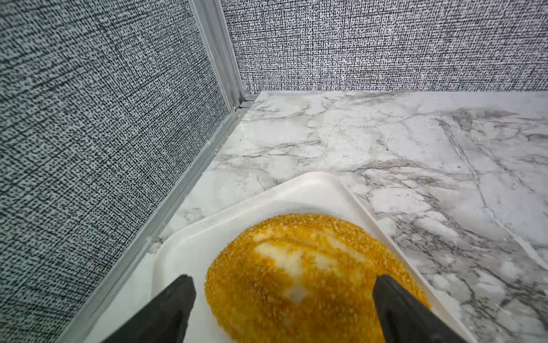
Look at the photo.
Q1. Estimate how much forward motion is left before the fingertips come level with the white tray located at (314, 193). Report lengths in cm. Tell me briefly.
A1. The white tray: 13.4 cm.

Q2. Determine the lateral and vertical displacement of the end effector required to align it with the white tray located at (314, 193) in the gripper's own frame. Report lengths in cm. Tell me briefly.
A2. Shift 4.2 cm right and 3.5 cm down.

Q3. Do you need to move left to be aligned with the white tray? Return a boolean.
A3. false

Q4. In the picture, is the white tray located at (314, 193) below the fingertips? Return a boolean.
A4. False.

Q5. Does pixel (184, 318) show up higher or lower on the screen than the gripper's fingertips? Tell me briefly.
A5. Pixel (184, 318) is lower in the photo.

